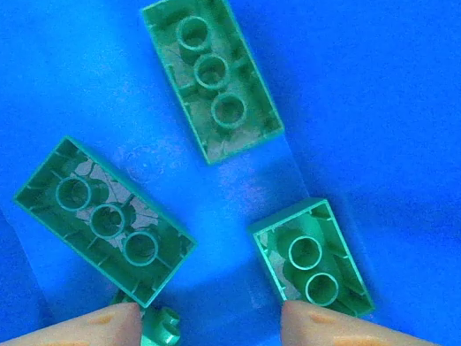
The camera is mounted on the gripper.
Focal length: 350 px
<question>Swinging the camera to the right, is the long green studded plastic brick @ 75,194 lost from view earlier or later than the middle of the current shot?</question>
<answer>earlier</answer>
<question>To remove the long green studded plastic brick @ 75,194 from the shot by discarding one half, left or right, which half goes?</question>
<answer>left</answer>
